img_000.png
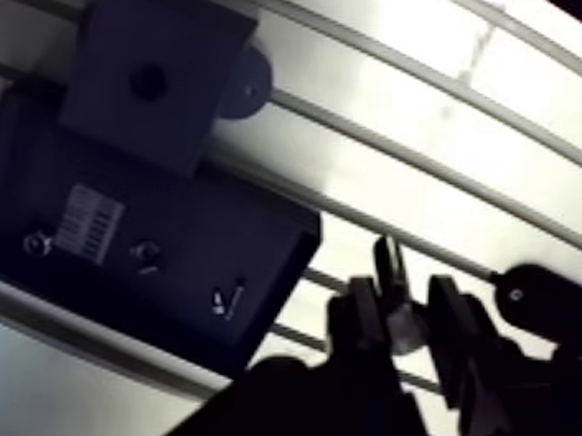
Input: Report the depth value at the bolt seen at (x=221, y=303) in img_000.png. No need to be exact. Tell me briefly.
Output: The depth is 42 cm.
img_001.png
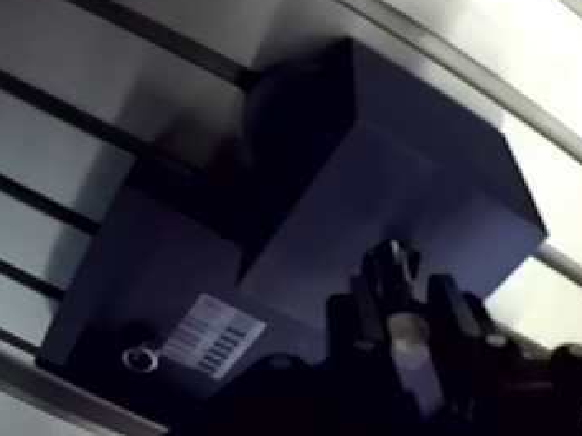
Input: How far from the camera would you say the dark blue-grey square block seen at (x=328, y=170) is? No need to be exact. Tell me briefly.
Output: Approximately 18 cm.
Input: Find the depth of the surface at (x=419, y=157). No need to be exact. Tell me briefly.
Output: The surface at (x=419, y=157) sits about 18 cm away.
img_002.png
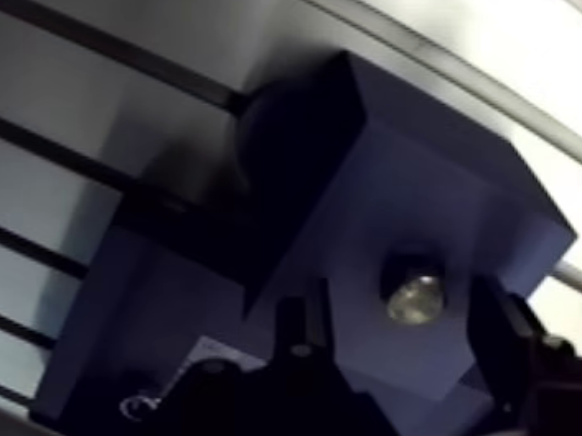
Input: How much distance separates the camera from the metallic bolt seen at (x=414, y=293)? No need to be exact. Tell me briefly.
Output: Maybe 18 cm.
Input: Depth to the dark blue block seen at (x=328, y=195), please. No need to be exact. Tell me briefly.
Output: Approximately 17 cm.
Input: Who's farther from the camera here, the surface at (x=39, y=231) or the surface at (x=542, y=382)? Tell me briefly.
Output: Farther: the surface at (x=39, y=231)
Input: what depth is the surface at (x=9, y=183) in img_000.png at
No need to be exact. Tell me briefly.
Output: Estimated at 38 cm.
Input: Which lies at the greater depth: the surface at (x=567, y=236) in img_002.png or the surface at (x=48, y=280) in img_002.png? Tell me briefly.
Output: I think the surface at (x=48, y=280) in img_002.png.
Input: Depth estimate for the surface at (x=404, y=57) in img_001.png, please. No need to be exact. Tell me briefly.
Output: It's 24 cm away.
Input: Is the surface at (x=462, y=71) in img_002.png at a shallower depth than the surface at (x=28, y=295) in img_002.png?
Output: Yes
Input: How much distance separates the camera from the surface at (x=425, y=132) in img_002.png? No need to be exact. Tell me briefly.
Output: Depth: 18 cm.
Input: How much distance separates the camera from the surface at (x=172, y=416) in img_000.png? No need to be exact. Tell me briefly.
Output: Roughly 46 cm.
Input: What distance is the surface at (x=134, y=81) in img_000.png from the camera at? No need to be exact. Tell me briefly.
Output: It's roughly 29 cm from the lens.
